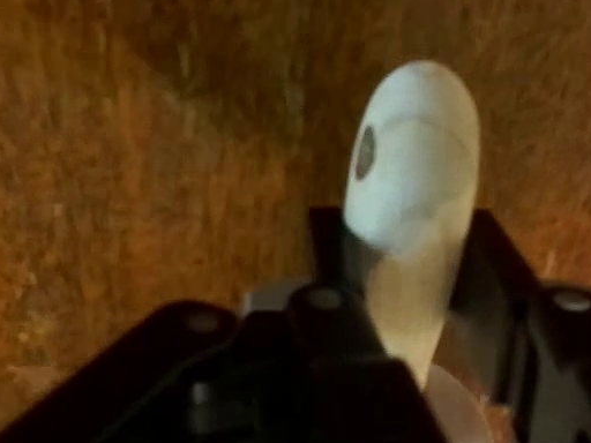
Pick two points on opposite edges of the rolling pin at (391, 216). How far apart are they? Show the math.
Real span ≈ 2.2 cm
Opposite edges: (343, 206), (467, 233)
Span in the image = √((467 - 343)² + (233 - 206)²) = 127 px
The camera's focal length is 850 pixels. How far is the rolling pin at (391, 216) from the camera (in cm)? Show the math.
Depth = focal length · real span / span in the image = 850 · 2.2 / 127 = 14.7 cm
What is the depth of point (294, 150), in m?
0.182
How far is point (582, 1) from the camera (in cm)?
17.5
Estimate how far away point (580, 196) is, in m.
0.206
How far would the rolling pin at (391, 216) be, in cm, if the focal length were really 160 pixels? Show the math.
Depth = focal length · real span / span in the image = 160 · 2.2 / 127 = 2.8 cm
